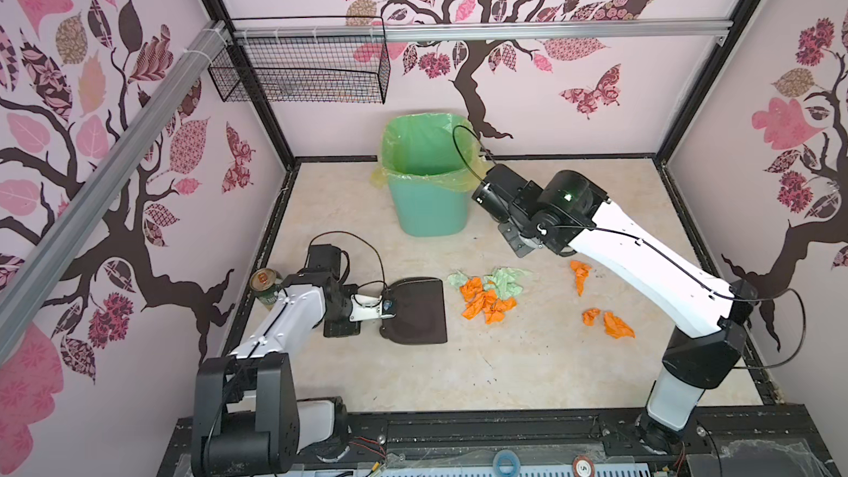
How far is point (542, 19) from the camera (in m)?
0.947
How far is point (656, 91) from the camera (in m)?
1.135
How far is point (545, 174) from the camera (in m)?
1.196
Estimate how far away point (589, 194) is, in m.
0.478
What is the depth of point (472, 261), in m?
1.006
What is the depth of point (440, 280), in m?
0.972
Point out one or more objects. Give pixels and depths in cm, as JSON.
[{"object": "small green paper scrap", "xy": [459, 277], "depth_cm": 95.6}, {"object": "large orange paper clump", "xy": [482, 301], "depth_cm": 92.1}, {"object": "orange scrap", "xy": [614, 325], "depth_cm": 87.9}, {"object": "small orange scrap front", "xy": [588, 317], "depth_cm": 89.7}, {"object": "black wire mesh basket", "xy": [349, 67], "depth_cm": 80.9}]
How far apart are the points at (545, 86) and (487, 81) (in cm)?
16.1
